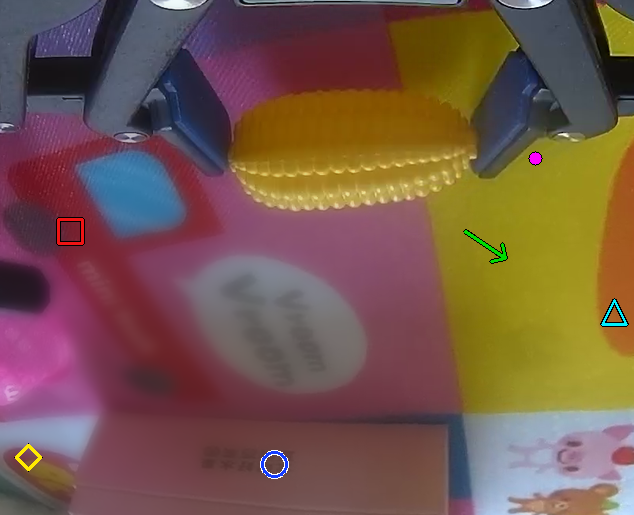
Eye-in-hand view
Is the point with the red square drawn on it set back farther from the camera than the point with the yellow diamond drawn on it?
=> no
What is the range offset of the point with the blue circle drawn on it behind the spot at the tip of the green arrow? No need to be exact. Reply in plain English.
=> The front-to-back separation from the spot at the tip of the green arrow back to the point with the blue circle drawn on it is 8 cm.
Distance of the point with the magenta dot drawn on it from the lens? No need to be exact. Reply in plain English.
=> The distance between the lens and the point with the magenta dot drawn on it is 17 cm.
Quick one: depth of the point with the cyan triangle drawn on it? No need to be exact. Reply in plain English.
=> From the look of it, the point with the cyan triangle drawn on it is 20 cm from the camera.
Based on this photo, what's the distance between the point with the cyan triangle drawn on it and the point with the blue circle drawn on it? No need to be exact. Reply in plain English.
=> Taking depth into account, the point with the cyan triangle drawn on it and the point with the blue circle drawn on it are 17 cm apart.
